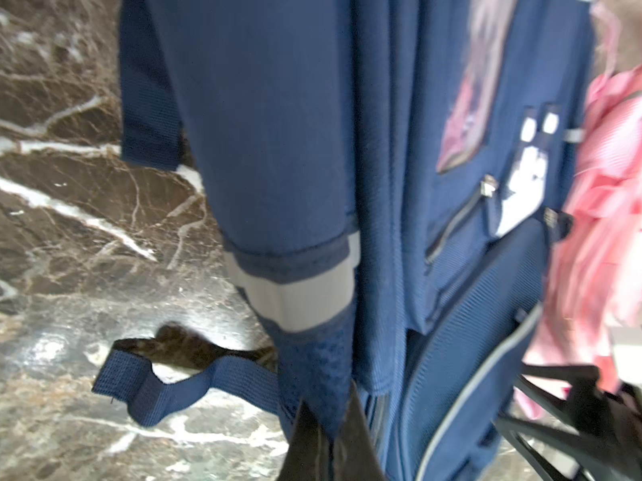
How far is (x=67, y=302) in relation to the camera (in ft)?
0.455

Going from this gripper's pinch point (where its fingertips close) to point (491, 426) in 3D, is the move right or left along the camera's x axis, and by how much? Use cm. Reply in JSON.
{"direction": "right", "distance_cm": 16.6}

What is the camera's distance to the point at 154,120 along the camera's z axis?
13.4cm

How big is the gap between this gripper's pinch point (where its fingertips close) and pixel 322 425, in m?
0.026

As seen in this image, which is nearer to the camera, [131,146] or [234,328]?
[131,146]

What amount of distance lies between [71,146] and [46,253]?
0.049 m

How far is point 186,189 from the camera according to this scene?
0.152m

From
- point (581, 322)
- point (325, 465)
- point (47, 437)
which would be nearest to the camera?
point (325, 465)

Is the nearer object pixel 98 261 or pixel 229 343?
pixel 98 261

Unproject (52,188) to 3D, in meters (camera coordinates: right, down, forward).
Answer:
(-0.124, -0.023, 0.128)

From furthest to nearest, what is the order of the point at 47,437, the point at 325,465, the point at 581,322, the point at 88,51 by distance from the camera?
the point at 581,322 → the point at 47,437 → the point at 88,51 → the point at 325,465

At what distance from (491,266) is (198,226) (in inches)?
7.38

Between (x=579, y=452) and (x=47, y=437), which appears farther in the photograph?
(x=579, y=452)

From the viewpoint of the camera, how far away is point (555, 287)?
0.984 ft

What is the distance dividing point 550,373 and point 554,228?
135 mm

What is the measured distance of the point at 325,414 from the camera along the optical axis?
0.070 meters

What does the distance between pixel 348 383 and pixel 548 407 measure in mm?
290

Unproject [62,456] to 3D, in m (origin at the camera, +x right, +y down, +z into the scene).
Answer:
(-0.141, 0.111, 0.152)

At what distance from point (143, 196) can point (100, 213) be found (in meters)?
0.020

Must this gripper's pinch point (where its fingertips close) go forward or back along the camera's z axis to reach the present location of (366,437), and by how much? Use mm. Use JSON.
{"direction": "back", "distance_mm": 28}

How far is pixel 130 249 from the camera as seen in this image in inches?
5.74

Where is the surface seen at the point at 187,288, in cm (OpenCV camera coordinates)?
(-7.9, 2.7, 16.2)

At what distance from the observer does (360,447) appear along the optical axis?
6.4cm

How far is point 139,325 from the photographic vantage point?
155mm

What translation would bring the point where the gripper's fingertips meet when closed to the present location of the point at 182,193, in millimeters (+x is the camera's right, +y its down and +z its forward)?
(-79, -75, 56)

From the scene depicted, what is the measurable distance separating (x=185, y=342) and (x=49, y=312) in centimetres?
6.5

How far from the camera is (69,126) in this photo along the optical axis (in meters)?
0.126
